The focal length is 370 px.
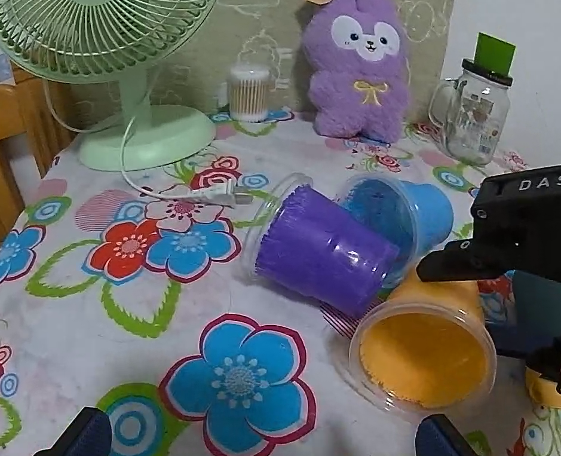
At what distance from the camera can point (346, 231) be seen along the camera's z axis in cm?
20.8

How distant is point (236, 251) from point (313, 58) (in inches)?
11.99

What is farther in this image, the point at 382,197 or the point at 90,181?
the point at 90,181

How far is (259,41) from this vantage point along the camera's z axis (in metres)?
0.475

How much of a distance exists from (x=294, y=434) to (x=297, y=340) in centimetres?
6.1

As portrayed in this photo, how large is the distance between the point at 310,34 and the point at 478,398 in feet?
1.448

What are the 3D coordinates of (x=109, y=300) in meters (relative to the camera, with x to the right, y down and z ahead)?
(-0.117, 0.046, 0.229)

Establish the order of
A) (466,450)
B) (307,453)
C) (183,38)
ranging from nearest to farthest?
(466,450) → (307,453) → (183,38)

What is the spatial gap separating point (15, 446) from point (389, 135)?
501 mm

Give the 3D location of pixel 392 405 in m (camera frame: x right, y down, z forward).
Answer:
(0.065, 0.097, 0.182)

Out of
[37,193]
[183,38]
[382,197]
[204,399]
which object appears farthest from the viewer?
[37,193]

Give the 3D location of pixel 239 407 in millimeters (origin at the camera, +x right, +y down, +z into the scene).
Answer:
(-21, 94, 177)

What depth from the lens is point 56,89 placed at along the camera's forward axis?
0.413 metres

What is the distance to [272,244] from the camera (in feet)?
0.686

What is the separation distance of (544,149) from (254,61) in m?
0.607

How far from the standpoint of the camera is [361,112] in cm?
44.1

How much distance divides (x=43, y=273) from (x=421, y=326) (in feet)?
0.892

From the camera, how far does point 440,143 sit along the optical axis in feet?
1.638

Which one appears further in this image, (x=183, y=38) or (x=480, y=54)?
(x=480, y=54)

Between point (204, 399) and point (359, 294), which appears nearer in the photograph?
point (204, 399)

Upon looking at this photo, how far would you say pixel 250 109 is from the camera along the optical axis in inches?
19.25

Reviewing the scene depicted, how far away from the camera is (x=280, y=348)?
209 millimetres

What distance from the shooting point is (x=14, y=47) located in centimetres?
24.0
